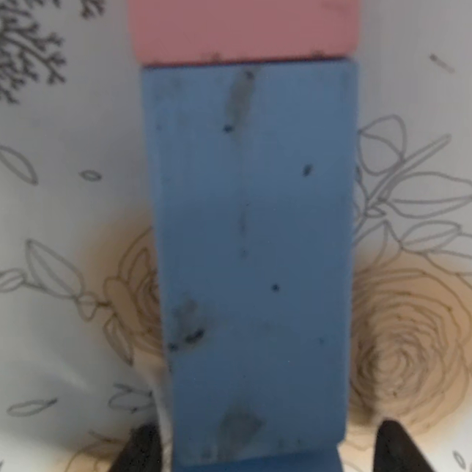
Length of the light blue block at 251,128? 2.3 in
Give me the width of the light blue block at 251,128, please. 1.1 in
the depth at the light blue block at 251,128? 2.6 in
